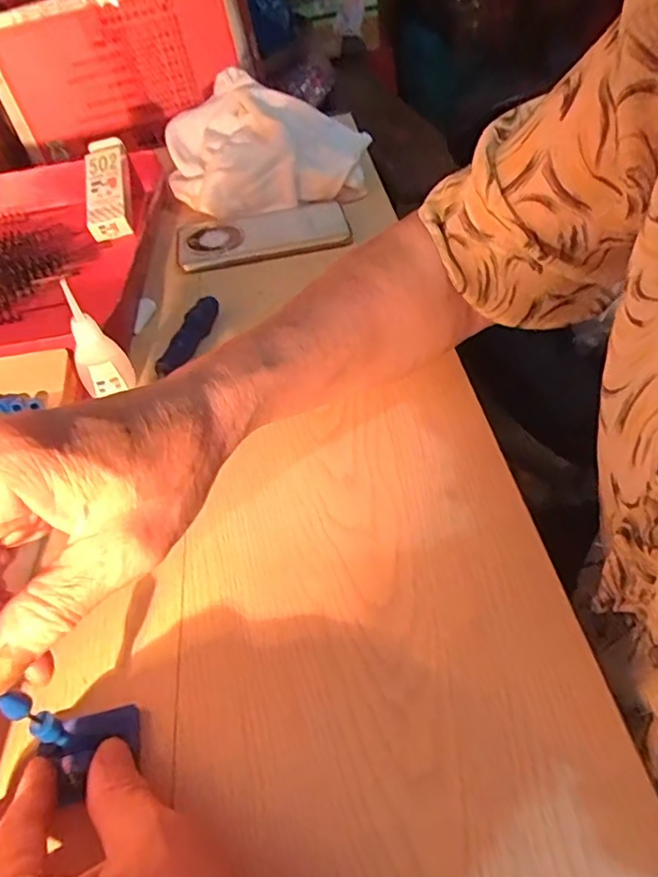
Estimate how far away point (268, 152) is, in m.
0.609
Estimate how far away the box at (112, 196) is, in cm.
62.3
